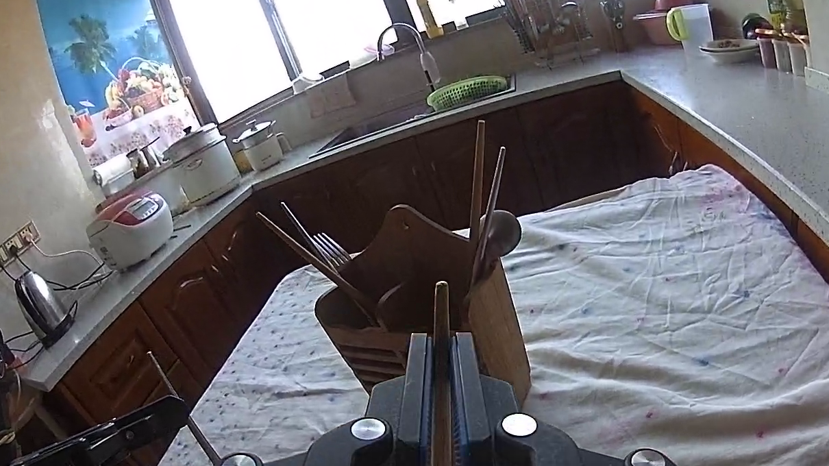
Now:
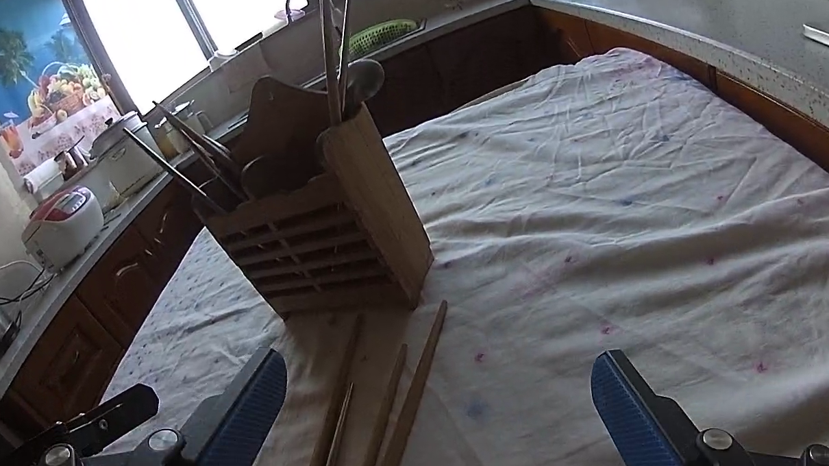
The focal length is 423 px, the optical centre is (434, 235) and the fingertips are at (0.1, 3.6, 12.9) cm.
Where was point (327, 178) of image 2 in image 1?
[467, 335]
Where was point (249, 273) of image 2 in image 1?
[359, 373]
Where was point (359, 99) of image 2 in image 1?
[495, 253]
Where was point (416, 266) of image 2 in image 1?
[519, 394]
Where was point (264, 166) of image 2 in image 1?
[397, 298]
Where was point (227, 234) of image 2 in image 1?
[348, 345]
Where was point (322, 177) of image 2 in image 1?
[463, 334]
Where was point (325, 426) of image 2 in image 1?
out of view
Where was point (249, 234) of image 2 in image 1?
[372, 351]
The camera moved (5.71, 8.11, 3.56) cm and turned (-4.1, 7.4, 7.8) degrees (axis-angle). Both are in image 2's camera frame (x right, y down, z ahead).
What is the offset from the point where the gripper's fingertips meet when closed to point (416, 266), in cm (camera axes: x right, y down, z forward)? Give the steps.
Match in image 1: (519, 394)
Lens distortion: too large to triangulate
Depth ≈ 31.3 cm
Right of the camera = (x - centre x) × depth / focal length = (416 - 434) × 31.3 / 423 = -1.3 cm
Down from the camera = (y - centre y) × depth / focal length = (266 - 235) × 31.3 / 423 = 2.3 cm
From the fingertips = (right, down, depth) - fingertips = (-1.3, 2.3, 31.3) - (0.1, 3.6, 12.9) = (-1.4, -1.3, 18.4) cm
Between the fingers? no
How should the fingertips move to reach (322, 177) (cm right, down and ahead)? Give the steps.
Match in image 1: (463, 334)
Lens distortion: small
Without the rotation = (463, 334) rotated by (4.1, -7.4, -7.8) degrees = (419, 301)
Parallax in y = 301 - 177 = 124 px
Pixels from centre = 301 - 235 = 66 px
Depth = (focal length × move down - pixels from centre × move ahead) / parallax = (423 × 8.11 - 66 × 3.56) / 124 = (3430.53 - 234.96) / 124 = 3195.57 / 124 = 25.8 cm
Right of the camera ≈ -7.1 cm
Down from the camera ≈ -3.7 cm
From the fingertips = (right, down, depth) - fingertips = (-7.1, -3.7, 25.8) - (0.1, 3.6, 12.9) = (-7.2, -7.3, 12.9) cm
Between the fingers? no
